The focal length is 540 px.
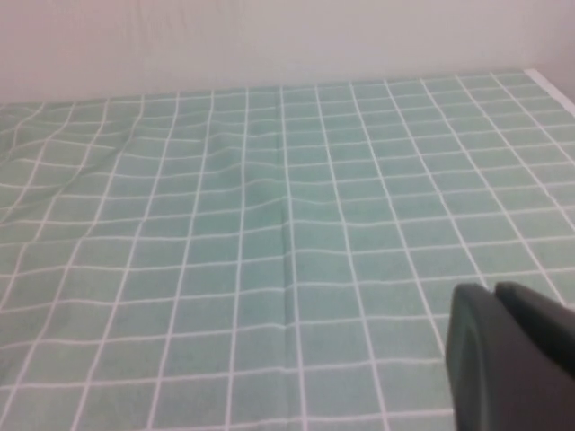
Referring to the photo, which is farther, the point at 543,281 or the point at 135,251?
the point at 135,251

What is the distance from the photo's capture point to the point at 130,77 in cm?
76.5

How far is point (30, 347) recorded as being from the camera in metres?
0.395

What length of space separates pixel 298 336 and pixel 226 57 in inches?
19.11

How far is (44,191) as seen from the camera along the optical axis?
0.579m

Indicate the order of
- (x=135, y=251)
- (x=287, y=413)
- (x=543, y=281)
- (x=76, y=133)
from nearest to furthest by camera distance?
(x=287, y=413) → (x=543, y=281) → (x=135, y=251) → (x=76, y=133)

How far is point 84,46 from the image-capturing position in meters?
0.739

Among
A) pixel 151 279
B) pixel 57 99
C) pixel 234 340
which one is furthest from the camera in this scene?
pixel 57 99

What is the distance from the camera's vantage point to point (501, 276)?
0.421m

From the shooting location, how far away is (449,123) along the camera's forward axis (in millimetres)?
638

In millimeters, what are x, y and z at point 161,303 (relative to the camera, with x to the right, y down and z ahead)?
(-93, 64, 423)

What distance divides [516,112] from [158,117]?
444 millimetres

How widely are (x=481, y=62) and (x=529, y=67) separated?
7.1 centimetres

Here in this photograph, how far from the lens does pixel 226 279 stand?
1.445 ft

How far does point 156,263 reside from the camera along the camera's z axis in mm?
465

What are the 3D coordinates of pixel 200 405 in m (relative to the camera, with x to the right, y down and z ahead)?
(-0.050, 0.116, 0.344)

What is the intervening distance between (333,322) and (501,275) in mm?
139

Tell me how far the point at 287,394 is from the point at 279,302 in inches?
3.32

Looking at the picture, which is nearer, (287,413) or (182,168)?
(287,413)

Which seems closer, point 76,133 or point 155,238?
point 155,238

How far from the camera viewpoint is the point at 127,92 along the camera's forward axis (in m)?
0.778

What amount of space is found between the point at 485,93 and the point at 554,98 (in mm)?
80

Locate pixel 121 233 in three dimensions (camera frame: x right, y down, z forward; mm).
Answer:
(-146, 11, 502)
